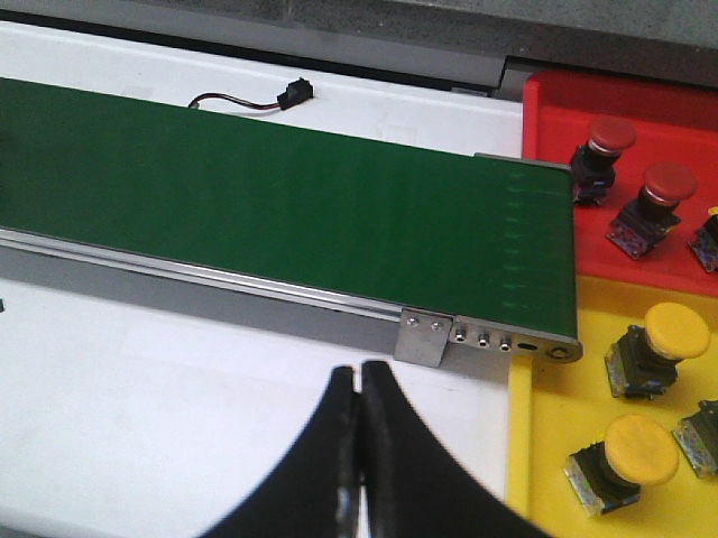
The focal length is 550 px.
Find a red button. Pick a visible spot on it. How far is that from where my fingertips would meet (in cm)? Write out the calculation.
Where the fingertips would meet: at (369, 407), depth: about 11.7 cm
Red button: at (611, 133), depth: about 44.5 cm
Forward = object depth - fingertip depth = 44.5 - 11.7 = 32.8 cm
Right of the fingertips: about 20.2 cm
Down from the fingertips: about -13.0 cm
Total distance = sqrt(forward^2 + right^2 + down^2) = sqrt(32.8^2 + 20.2^2 + (-13.0)^2) = 40.7 cm
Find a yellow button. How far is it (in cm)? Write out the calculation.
Location: (642, 453)
Opposite edges: (605, 449), (677, 449)
Size in pixels = 677 - 605 = 72 px
True size: about 3.8 cm
Depth = focal length * true size / size in pixels = 550 * 3.8 / 72 = 29.0 cm
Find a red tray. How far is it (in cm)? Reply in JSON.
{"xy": [674, 118], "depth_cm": 56.1}
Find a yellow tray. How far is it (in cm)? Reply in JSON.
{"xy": [564, 406], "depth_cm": 38.9}
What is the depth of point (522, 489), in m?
0.336
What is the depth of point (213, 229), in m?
0.386
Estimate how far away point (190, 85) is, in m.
0.589
